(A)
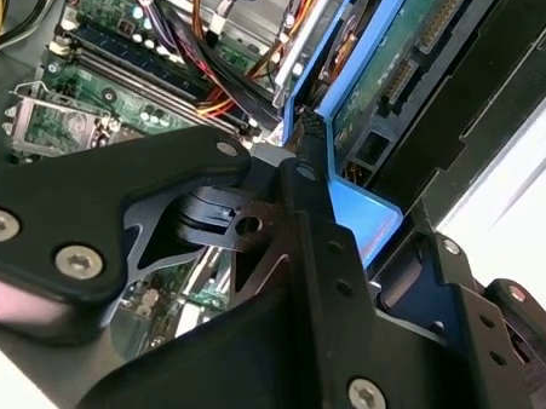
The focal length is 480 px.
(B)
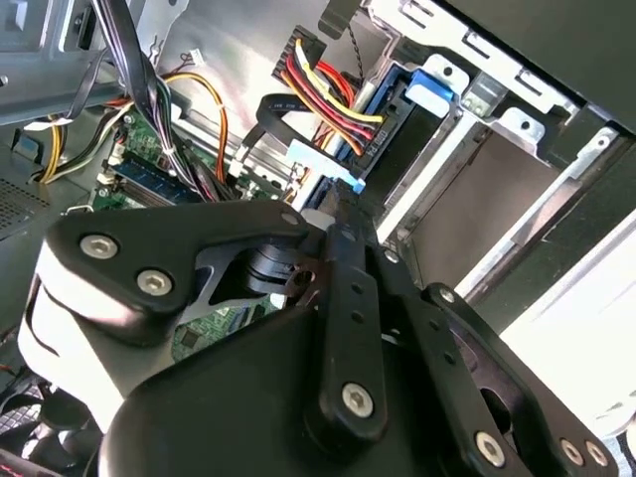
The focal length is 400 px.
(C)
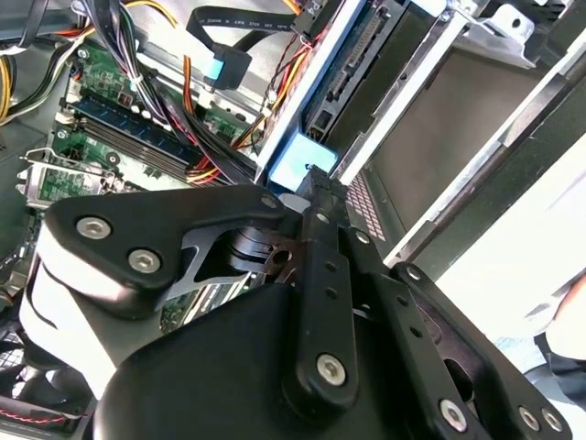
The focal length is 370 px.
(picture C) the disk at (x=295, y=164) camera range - 16.9cm
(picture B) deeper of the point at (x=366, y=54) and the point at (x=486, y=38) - the point at (x=366, y=54)
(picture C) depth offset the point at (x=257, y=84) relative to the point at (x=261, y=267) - 18.2cm
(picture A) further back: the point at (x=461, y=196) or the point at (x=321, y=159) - the point at (x=461, y=196)
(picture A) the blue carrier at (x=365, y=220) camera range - 13.0cm
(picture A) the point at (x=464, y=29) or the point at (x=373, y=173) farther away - the point at (x=373, y=173)
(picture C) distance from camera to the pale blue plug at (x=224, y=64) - 12.0cm
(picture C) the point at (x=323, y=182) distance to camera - 14.9cm
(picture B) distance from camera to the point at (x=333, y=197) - 15.4cm
